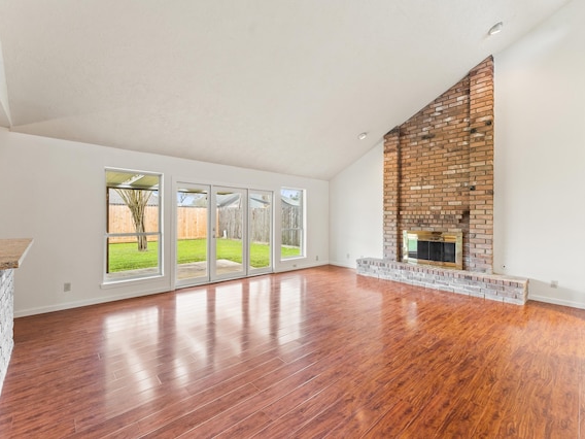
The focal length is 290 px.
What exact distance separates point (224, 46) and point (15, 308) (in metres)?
4.05

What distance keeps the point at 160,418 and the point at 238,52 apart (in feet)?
11.4

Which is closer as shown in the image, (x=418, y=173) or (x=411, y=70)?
(x=411, y=70)

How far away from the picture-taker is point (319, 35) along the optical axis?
3.40 meters

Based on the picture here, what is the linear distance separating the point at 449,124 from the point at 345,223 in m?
3.03

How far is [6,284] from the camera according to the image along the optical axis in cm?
232

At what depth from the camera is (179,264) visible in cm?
523

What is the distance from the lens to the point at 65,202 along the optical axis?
3.79 metres

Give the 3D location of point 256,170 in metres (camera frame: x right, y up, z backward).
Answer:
(-0.76, 1.03, -6.06)

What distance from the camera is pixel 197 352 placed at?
2.65m

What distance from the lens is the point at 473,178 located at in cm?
515

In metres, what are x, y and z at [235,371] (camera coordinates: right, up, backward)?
(-0.47, -1.25, -2.35)

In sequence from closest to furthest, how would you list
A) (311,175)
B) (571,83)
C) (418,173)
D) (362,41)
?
1. (362,41)
2. (571,83)
3. (418,173)
4. (311,175)

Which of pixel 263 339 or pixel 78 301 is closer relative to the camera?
pixel 263 339

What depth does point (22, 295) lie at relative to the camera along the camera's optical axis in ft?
11.4

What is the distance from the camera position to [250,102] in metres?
4.10

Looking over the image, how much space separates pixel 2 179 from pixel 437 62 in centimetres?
628

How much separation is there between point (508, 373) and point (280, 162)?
477 cm

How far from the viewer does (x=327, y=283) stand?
547cm

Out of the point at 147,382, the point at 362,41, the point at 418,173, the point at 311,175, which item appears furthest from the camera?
the point at 311,175

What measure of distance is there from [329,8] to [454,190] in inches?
155

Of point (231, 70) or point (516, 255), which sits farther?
point (516, 255)

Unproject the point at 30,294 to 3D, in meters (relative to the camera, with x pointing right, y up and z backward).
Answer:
(-3.35, -0.95, -3.53)
